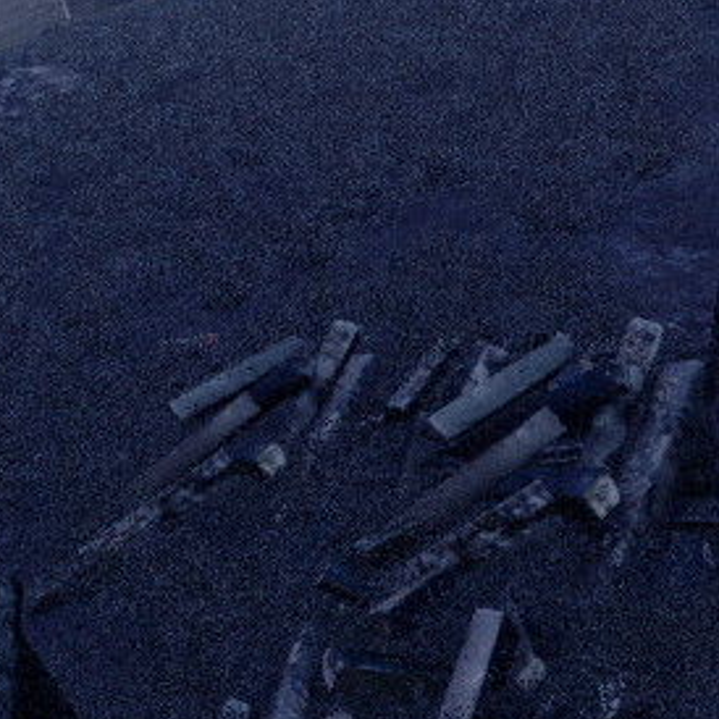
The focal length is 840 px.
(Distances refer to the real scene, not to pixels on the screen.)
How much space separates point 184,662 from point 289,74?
31.2 ft

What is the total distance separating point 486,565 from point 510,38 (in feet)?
29.2

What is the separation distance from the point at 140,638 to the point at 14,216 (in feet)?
25.0

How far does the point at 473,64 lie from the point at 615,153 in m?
3.53

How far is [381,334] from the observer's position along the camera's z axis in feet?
21.5

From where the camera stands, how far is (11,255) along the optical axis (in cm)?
926

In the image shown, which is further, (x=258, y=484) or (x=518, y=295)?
(x=518, y=295)

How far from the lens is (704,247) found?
7.61m

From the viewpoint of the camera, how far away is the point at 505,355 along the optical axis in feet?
20.1

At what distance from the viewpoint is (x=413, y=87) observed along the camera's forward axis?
10.9 m

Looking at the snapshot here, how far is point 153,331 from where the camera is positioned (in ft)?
26.1

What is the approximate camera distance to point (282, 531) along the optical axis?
512 centimetres

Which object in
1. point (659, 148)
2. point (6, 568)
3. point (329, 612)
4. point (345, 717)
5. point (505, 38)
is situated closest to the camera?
point (345, 717)

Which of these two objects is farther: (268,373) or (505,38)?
(505,38)

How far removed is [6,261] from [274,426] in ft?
15.4

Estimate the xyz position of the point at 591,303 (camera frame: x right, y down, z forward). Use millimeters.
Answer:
(1718, -384, 7222)

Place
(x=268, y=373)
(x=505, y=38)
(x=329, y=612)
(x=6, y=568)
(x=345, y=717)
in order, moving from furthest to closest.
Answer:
(x=505, y=38) > (x=268, y=373) > (x=6, y=568) > (x=329, y=612) > (x=345, y=717)

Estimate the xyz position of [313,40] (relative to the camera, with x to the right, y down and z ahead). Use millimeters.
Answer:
(-826, -4681, 13348)

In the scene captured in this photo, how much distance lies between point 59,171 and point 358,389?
819 centimetres

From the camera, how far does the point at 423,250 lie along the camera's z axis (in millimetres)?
7377

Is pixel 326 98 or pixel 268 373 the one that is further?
pixel 326 98

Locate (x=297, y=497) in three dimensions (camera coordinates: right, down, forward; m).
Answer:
(-0.42, 0.90, 5.38)

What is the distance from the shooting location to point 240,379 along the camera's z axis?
638cm
